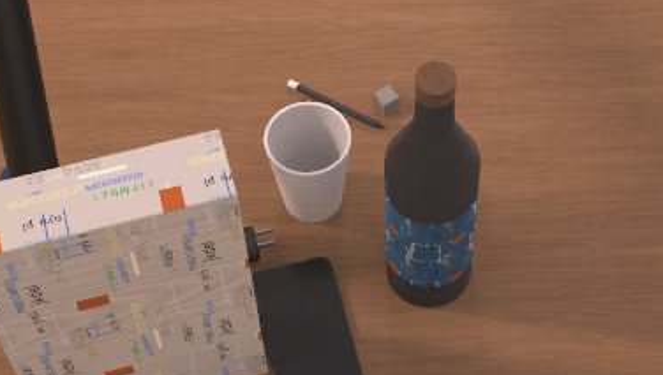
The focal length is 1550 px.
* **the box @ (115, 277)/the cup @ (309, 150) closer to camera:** the box
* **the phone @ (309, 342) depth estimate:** 4.4 feet
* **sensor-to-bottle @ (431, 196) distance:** 3.9 feet
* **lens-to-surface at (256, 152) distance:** 4.8 feet
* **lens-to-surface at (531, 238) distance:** 4.6 feet
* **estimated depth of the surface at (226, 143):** 4.8 feet
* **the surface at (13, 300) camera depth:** 3.7 feet
